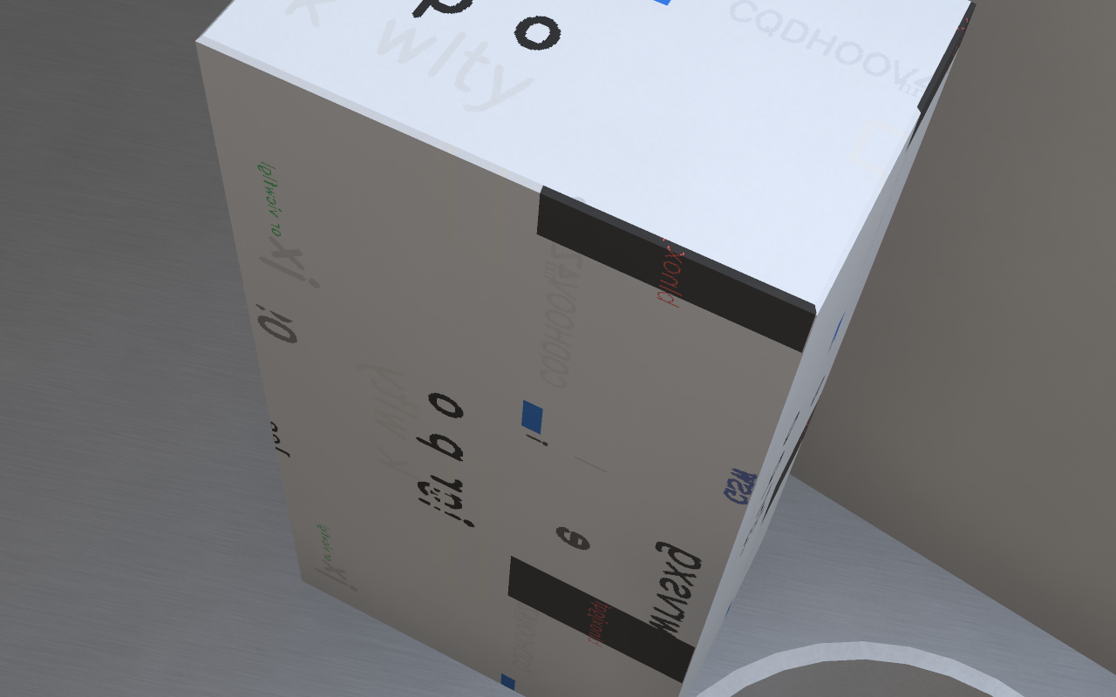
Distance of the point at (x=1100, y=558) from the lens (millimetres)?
329
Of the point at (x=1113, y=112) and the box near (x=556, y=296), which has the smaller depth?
box near (x=556, y=296)
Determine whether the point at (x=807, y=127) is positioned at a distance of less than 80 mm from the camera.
no
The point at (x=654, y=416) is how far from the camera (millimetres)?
225
